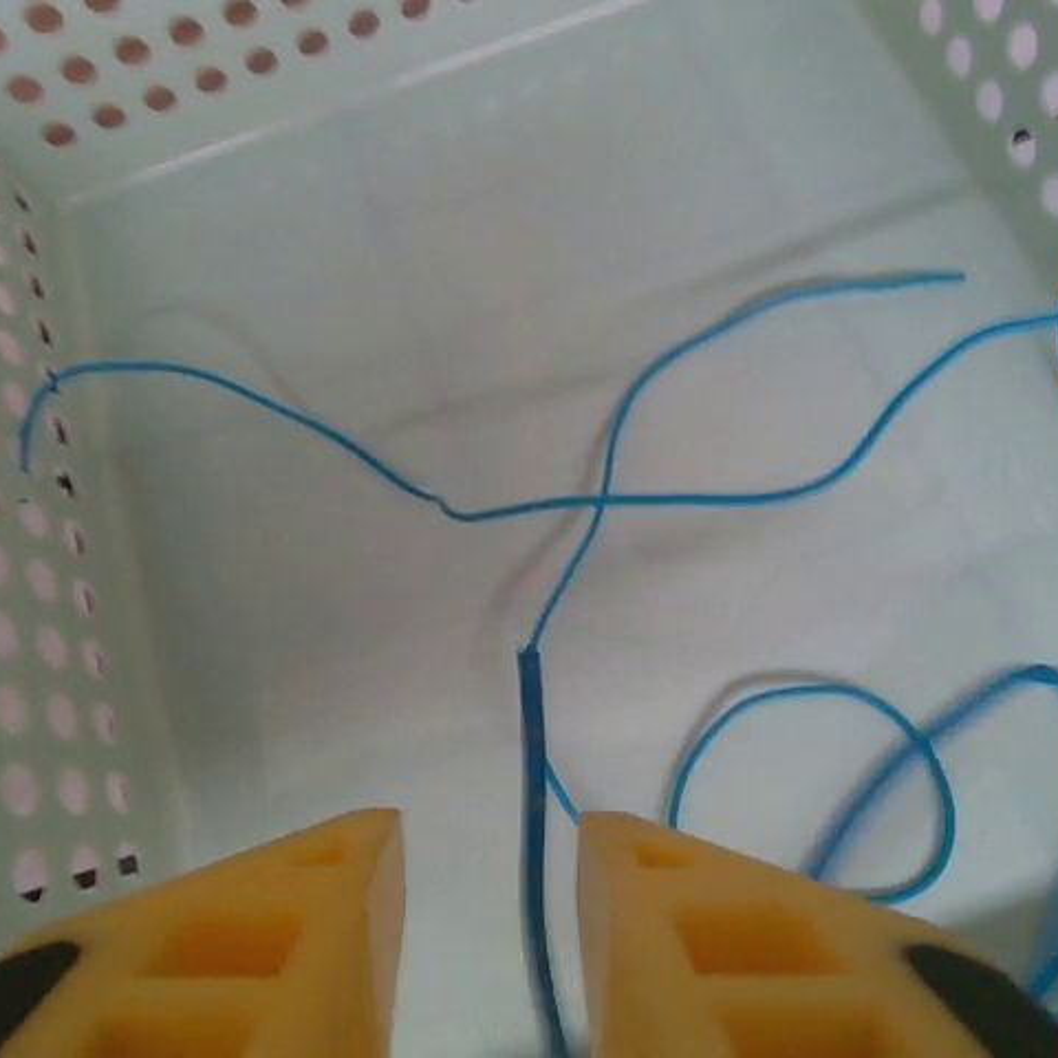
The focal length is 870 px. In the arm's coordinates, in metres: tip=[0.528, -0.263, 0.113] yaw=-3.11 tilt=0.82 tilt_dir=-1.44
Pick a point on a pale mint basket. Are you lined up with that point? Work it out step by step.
Pale mint basket: at (309, 309)
Spot straight below the gripper: (535, 854)
Gap right in the image ~ -0.057 m
Gap up in the image ~ 0.137 m
Image right, in the arm's axes = (cos(yaw), sin(yaw)) = (cos(-3.11), sin(-3.11)) = (-1.000, -0.032)
Image up, in the arm's axes = (-sin(yaw), cos(yaw)) = (0.032, -1.000)
Move = gap right * image right + gap up * image up = -0.057 * (-1.000, -0.032) + 0.137 * (0.032, -1.000) = (0.061, -0.135) m
Goal = tip + move = (0.528, -0.263) + (0.061, -0.135) = (0.589, -0.398) m
Distance to move = sqrt(0.061**2 + (-0.135)**2) = 0.148 m
Lined up (within 0.02 m)? 0.148 >= 0.02, so no
